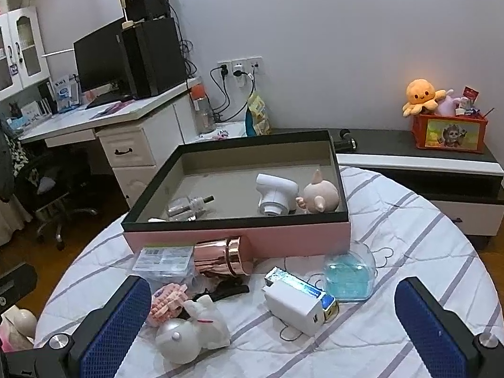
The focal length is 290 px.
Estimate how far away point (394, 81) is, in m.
1.212
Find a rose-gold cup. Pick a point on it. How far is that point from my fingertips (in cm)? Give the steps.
Where the fingertips would meet: at (273, 277), depth ≈ 12.9 cm
Rose-gold cup: at (217, 258), depth ≈ 29.5 cm
Ahead = object depth − fingertip depth = 29.5 − 12.9 = 16.6 cm
Right of the fingertips ≈ -5.7 cm
Down from the fingertips ≈ 2.7 cm
Straight-line distance = √(ahead² + right² + down²) = √(16.6² + (-5.7)² + 2.7²) = 17.8 cm
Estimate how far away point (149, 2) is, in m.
1.058
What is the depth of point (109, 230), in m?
0.430
